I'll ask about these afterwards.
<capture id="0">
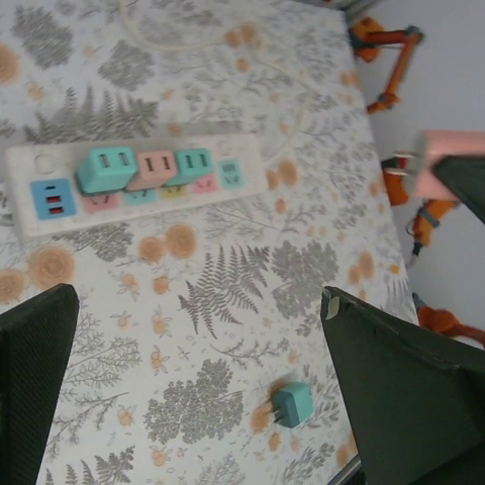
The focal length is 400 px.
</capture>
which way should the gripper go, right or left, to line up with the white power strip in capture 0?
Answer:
Left.
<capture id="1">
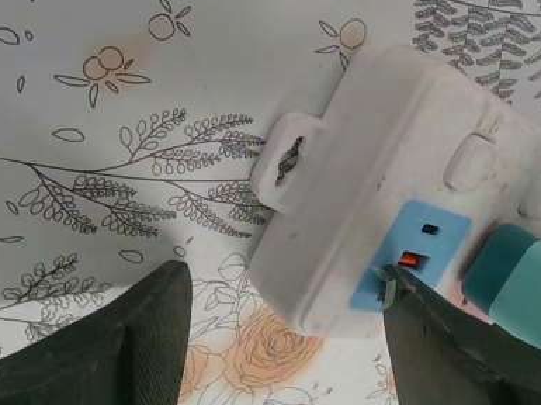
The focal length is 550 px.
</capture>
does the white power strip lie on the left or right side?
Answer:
Right.
